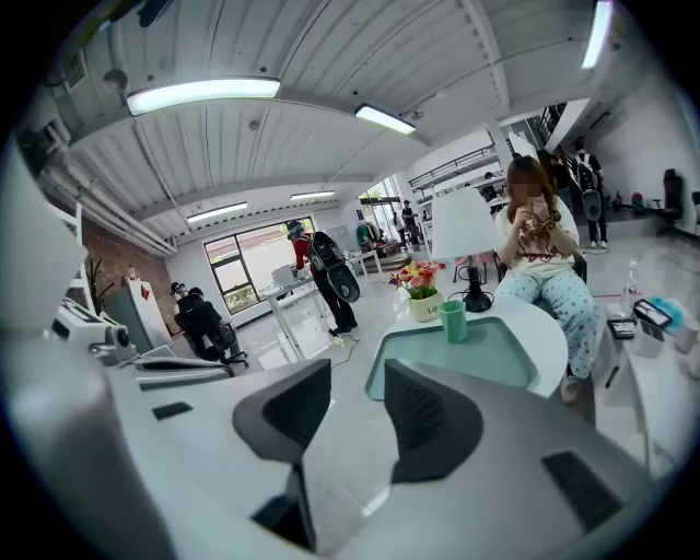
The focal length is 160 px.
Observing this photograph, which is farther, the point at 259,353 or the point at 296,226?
the point at 259,353

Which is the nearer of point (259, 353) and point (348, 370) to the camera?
point (348, 370)

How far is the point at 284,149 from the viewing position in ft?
6.99

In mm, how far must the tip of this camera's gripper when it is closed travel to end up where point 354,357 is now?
1564

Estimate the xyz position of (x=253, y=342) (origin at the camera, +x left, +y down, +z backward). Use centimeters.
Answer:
(180.8, 115.1, -260.9)

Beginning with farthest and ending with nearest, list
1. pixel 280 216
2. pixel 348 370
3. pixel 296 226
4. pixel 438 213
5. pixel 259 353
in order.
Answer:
pixel 280 216
pixel 259 353
pixel 296 226
pixel 348 370
pixel 438 213

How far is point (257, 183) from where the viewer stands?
262.3cm

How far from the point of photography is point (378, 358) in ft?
1.35

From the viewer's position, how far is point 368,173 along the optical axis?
407.4 centimetres

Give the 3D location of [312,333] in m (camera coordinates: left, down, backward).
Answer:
(0.606, 0.795, -2.329)

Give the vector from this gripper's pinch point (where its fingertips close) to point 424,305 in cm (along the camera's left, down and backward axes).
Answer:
(-23.5, 3.2, -39.4)

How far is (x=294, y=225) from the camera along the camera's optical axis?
5.734 feet

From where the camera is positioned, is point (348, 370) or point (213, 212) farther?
point (213, 212)

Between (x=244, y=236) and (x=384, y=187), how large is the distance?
4.89m

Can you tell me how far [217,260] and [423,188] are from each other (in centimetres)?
549.7

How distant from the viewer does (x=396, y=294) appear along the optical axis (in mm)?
2756

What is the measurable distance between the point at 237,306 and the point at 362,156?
16.011 ft

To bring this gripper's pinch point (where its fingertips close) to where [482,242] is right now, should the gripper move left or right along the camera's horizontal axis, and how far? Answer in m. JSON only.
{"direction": "right", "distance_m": 0.336}

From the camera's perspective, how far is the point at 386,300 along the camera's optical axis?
2663 mm

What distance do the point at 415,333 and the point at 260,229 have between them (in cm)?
509.0

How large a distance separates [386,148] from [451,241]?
376.3cm

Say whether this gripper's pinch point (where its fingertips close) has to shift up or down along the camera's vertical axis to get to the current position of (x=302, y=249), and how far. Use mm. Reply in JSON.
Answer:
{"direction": "up", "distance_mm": 363}

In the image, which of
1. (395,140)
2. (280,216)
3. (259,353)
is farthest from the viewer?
(280,216)

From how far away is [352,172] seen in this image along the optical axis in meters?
3.77

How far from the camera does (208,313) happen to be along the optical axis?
155.3cm

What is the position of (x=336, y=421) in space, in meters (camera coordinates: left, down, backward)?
(0.114, 0.943, -0.891)

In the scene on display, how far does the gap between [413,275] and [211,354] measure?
2362 millimetres
